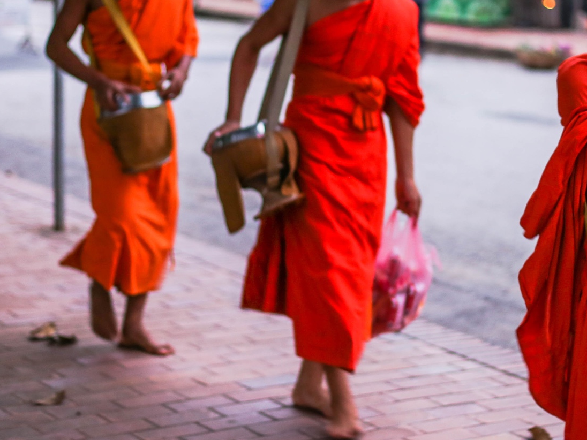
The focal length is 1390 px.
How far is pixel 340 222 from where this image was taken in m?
4.75

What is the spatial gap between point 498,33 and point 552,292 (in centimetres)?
1566

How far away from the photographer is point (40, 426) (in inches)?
189

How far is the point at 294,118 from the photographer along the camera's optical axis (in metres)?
4.86

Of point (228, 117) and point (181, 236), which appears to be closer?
point (228, 117)

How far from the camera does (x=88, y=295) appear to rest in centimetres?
657

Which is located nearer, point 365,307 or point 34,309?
point 365,307

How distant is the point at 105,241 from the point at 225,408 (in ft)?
3.16

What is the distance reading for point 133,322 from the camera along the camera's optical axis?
569 centimetres

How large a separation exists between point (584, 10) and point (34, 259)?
46.5 ft

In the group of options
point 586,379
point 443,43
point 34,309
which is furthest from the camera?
point 443,43

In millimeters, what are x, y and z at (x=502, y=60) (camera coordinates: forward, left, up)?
(17013, -2582, 1972)

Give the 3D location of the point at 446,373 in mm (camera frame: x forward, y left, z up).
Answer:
(5495, -606, -608)

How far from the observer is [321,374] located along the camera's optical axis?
499 cm

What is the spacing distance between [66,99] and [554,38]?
7.44 metres

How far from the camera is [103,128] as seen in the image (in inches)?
216

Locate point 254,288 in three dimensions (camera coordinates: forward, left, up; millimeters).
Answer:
(4976, 140, -243)

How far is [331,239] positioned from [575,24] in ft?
50.5

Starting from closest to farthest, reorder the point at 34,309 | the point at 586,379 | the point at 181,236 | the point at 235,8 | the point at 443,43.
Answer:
1. the point at 586,379
2. the point at 34,309
3. the point at 181,236
4. the point at 443,43
5. the point at 235,8

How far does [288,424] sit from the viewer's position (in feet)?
16.0

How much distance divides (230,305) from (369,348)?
0.88 m

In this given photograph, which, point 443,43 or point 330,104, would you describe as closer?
point 330,104

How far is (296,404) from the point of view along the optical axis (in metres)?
5.06
